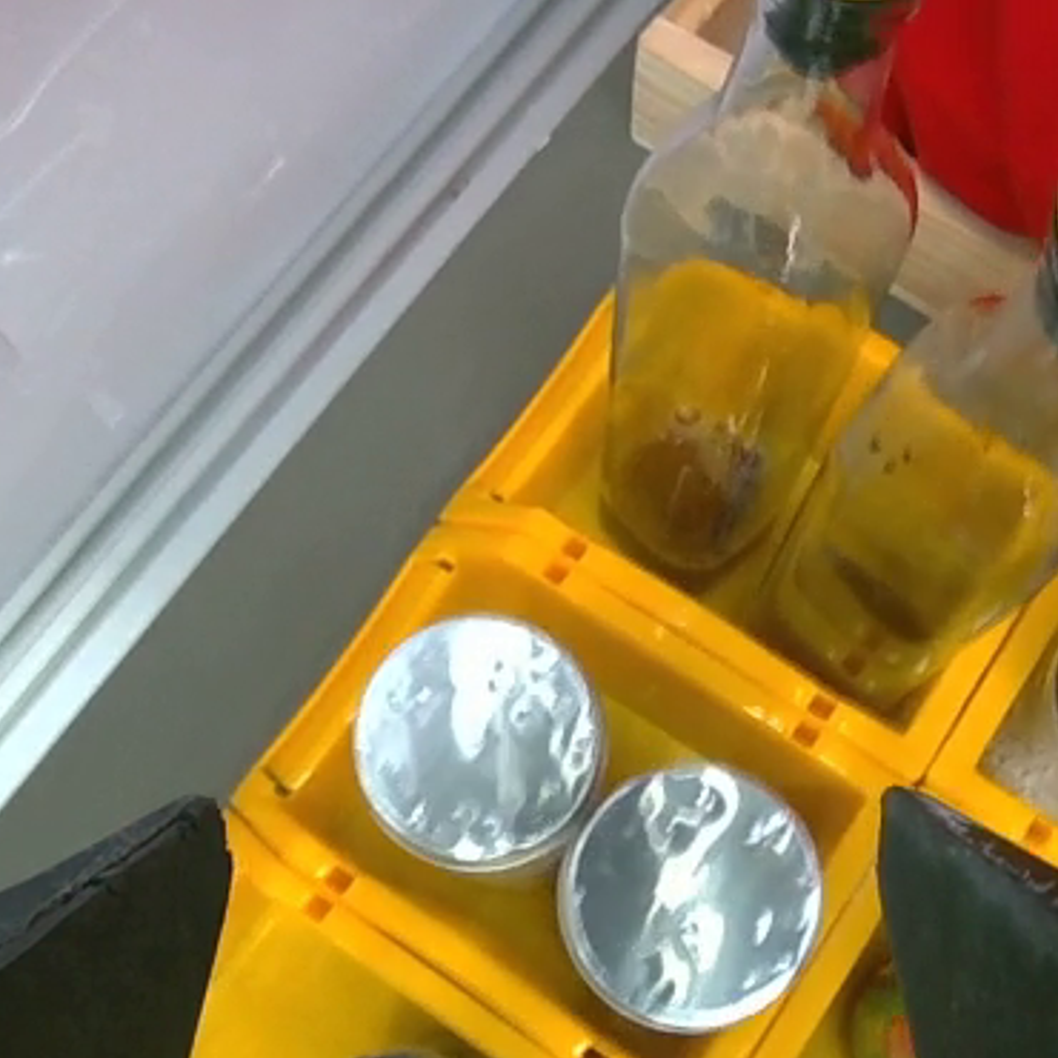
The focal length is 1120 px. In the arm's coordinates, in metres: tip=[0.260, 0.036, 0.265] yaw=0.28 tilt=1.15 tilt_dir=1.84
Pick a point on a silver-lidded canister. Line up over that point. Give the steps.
Silver-lidded canister: pixel (687, 885)
Spot straight below the gripper: (548, 888)
Offset right in the picture ≈ 0.030 m
Offset up in the picture ≈ 0.001 m
Picture right, in the arm's axes = (cos(yaw), sin(yaw)) = (cos(0.28), sin(0.28)) = (0.961, 0.276)
Picture up, in the arm's axes = (-sin(yaw), cos(yaw)) = (-0.276, 0.961)
Move = offset right × picture right + offset up × picture up = 0.030 × (0.961, 0.276) + 0.001 × (-0.276, 0.961) = (0.029, 0.009) m
Target = tip + move = (0.260, 0.036) + (0.029, 0.009) = (0.289, 0.045) m
Distance to move = √(0.029² + 0.009²) = 0.030 m
Lined up to begin with (within 0.02 m)? 0.030 ≥ 0.02, so no
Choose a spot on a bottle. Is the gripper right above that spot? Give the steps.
Bottle: pixel (770, 221)
Spot straight below the gripper: (548, 888)
Offset right in the picture ≈ 0.046 m
Offset up in the picture ≈ 0.130 m
Picture right, in the arm's axes = (cos(yaw), sin(yaw)) = (cos(0.28), sin(0.28)) = (0.961, 0.276)
Picture up, in the arm's axes = (-sin(yaw), cos(yaw)) = (-0.276, 0.961)
Move = offset right × picture right + offset up × picture up = 0.046 × (0.961, 0.276) + 0.130 × (-0.276, 0.961) = (0.008, 0.138) m
Target = tip + move = (0.260, 0.036) + (0.008, 0.138) = (0.268, 0.174) m
Distance to move = √(0.008² + 0.138²) = 0.138 m
Lined up (within 0.02 m)? 0.138 ≥ 0.02, so no
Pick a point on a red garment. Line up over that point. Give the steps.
Red garment: pixel (1013, 70)
Spot straight below the gripper: (548, 888)
Offset right in the picture ≈ 0.134 m
Offset up in the picture ≈ 0.232 m
Picture right, in the arm's axes = (cos(yaw), sin(yaw)) = (cos(0.28), sin(0.28)) = (0.961, 0.276)
Picture up, in the arm's axes = (-sin(yaw), cos(yaw)) = (-0.276, 0.961)
Move = offset right × picture right + offset up × picture up = 0.134 × (0.961, 0.276) + 0.232 × (-0.276, 0.961) = (0.065, 0.260) m
Target = tip + move = (0.260, 0.036) + (0.065, 0.260) = (0.325, 0.296) m
Distance to move = √(0.065² + 0.260²) = 0.268 m
Lined up to begin with (within 0.02 m)? 0.268 ≥ 0.02, so no
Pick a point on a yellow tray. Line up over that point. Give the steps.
Yellow tray: pixel (676, 707)
Spot straight below the gripper: (548, 888)
Offset right in the picture ≈ 0.042 m
Offset up in the picture ≈ 0.066 m
Picture right, in the arm's axes = (cos(yaw), sin(yaw)) = (cos(0.28), sin(0.28)) = (0.961, 0.276)
Picture up, in the arm's axes = (-sin(yaw), cos(yaw)) = (-0.276, 0.961)
Move = offset right × picture right + offset up × picture up = 0.042 × (0.961, 0.276) + 0.066 × (-0.276, 0.961) = (0.022, 0.075) m
Target = tip + move = (0.260, 0.036) + (0.022, 0.075) = (0.282, 0.111) m
Distance to move = √(0.022² + 0.075²) = 0.078 m
Lined up to begin with (within 0.02 m)? 0.078 ≥ 0.02, so no
